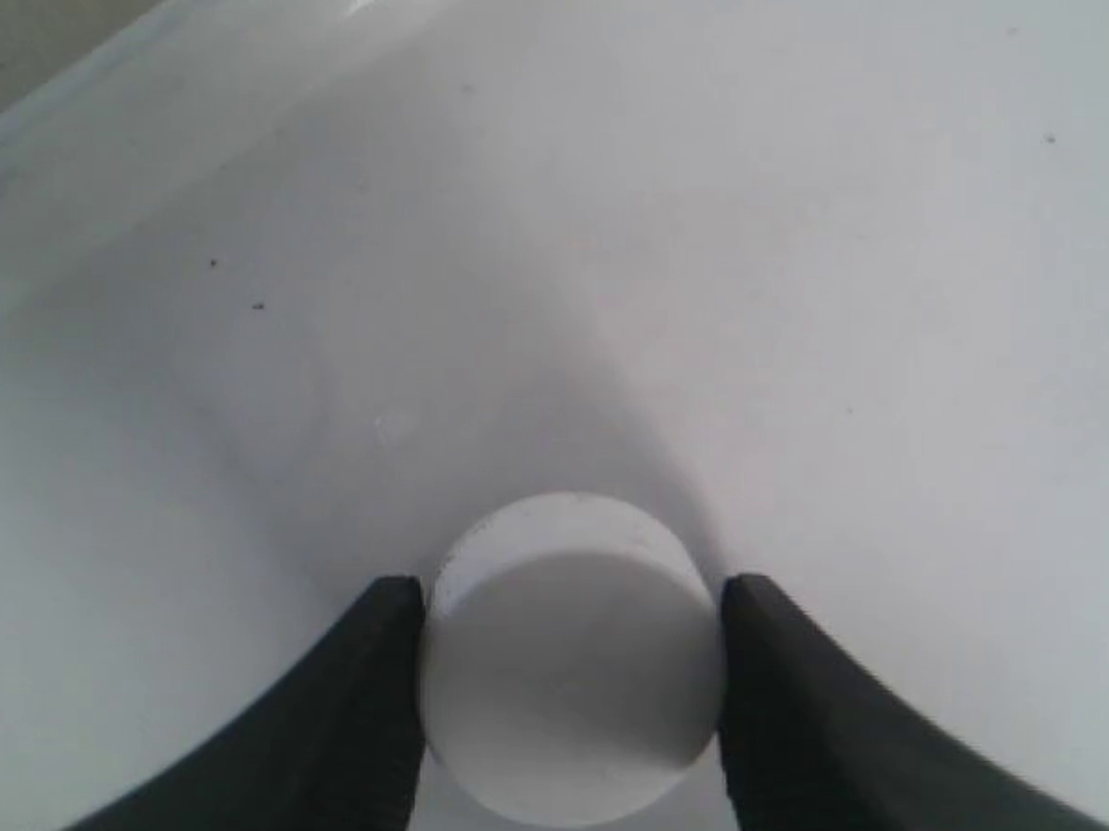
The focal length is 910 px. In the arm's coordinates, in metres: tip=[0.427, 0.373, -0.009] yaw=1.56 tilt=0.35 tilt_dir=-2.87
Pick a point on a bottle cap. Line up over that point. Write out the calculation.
Bottle cap: at (571, 678)
Where the gripper would land: (576, 647)
Offset right in the image ~ 0.000 m
Offset up in the image ~ -0.002 m
Image right, in the arm's axes = (cos(yaw), sin(yaw)) = (cos(1.56), sin(1.56)) = (0.011, 1.000)
Image up, in the arm's axes = (-sin(yaw), cos(yaw)) = (-1.000, 0.011)
Move = offset right * image right + offset up * image up = 0.000 * (0.011, 1.000) + (-0.002) * (-1.000, 0.011) = (0.002, 0.000) m
Goal = tip + move = (0.427, 0.373) + (0.002, 0.000) = (0.429, 0.373) m
Length of the move = sqrt(0.002**2 + 0.000**2) = 0.002 m
Lined up before the move (within 0.02 m)? 0.002 < 0.02, so yes
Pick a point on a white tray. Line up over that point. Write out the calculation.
White tray: at (808, 261)
Where the gripper would land: (576, 647)
Offset right in the image ~ 0.031 m
Offset up in the image ~ 0.053 m
Image right, in the arm's axes = (cos(yaw), sin(yaw)) = (cos(1.56), sin(1.56)) = (0.011, 1.000)
Image up, in the arm's axes = (-sin(yaw), cos(yaw)) = (-1.000, 0.011)
Move = offset right * image right + offset up * image up = 0.031 * (0.011, 1.000) + 0.053 * (-1.000, 0.011) = (-0.053, 0.032) m
Goal = tip + move = (0.427, 0.373) + (-0.053, 0.032) = (0.374, 0.405) m
Length of the move = sqrt((-0.053)**2 + 0.032**2) = 0.062 m
Lined up before the move (within 0.02 m)? 0.062 >= 0.02, so no
